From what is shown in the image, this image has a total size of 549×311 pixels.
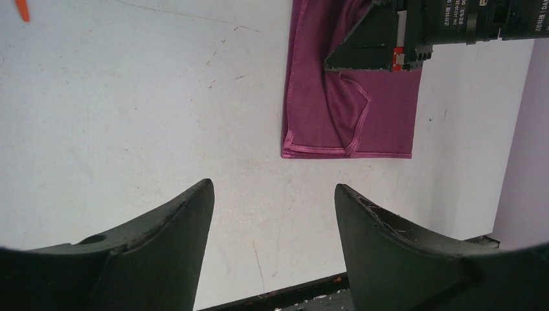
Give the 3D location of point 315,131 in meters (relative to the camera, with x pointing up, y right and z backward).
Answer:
(0.031, 0.050, -0.352)

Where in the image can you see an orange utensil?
[22, 9]

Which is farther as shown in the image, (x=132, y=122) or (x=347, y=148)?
(x=347, y=148)

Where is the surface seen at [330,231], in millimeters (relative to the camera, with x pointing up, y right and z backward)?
(-107, 78, -398)

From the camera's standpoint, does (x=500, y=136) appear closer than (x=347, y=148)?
No

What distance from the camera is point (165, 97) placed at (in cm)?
25.7

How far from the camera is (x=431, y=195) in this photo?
522 millimetres

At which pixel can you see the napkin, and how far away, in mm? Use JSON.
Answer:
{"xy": [388, 123], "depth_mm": 424}

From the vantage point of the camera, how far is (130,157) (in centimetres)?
24.9

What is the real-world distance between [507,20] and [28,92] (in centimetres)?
36.3

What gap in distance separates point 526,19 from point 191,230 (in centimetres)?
26.8

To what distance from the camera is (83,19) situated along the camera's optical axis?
0.216 m

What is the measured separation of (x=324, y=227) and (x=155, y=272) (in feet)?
1.093

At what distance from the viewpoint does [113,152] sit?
0.794 ft

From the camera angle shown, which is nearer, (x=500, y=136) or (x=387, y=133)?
(x=387, y=133)

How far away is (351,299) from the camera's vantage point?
1.462 feet

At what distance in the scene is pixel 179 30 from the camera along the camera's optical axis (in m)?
0.253

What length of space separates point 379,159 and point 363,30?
212 millimetres

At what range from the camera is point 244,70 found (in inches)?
11.48
